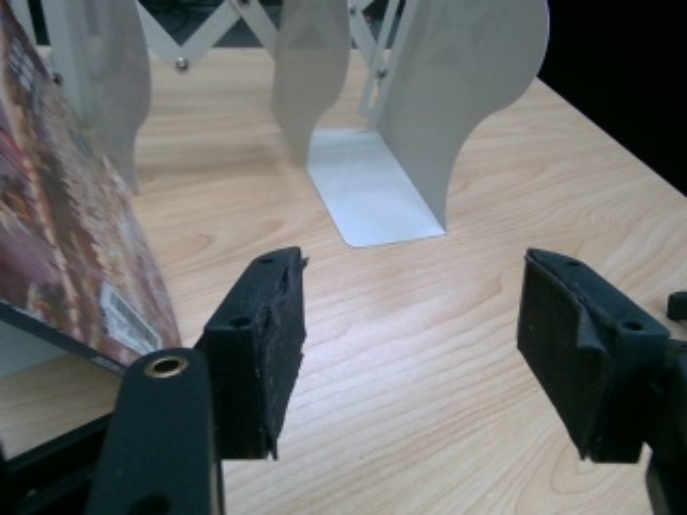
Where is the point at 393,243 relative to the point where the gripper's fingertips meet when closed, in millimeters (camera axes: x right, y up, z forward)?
(21, 18, 224)

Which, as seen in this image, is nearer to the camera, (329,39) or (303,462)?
(303,462)

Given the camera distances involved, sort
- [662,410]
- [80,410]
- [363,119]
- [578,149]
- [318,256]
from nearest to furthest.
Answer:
[662,410] < [80,410] < [318,256] < [363,119] < [578,149]

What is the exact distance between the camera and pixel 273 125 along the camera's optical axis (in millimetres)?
396

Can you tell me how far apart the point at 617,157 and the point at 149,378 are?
0.59 metres

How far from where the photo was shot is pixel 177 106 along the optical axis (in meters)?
0.38

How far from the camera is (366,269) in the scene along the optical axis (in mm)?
314

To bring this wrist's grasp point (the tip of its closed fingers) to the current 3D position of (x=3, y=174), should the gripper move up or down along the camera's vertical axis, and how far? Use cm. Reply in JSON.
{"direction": "up", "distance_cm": 3.7}

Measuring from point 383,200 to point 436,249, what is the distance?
2.30 inches

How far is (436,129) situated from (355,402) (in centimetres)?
21.2

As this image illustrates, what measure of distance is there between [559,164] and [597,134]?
12.4 centimetres

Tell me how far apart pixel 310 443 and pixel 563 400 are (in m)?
0.17

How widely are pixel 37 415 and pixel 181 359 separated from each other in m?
0.19

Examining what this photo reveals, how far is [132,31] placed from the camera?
0.20 metres

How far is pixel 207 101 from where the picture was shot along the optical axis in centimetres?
39.6

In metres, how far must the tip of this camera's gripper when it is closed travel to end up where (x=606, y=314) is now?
0.05

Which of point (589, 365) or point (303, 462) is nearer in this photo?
point (589, 365)

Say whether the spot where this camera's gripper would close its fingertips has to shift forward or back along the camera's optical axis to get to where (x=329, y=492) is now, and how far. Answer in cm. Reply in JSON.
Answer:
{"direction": "forward", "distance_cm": 10.4}

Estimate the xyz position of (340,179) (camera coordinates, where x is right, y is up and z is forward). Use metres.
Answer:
(-0.002, 0.062, 0.369)

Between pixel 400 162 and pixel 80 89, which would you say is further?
pixel 400 162

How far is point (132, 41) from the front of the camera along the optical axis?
0.20m

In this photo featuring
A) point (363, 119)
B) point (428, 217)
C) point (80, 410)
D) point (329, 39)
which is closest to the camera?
point (80, 410)

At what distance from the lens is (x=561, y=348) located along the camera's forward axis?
8.2cm

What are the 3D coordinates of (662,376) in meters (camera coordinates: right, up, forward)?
(0.048, -0.018, 0.067)

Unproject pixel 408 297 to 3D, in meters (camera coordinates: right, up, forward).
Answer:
(0.043, -0.026, 0.306)

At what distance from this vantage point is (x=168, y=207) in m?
0.31

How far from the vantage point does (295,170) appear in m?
0.36
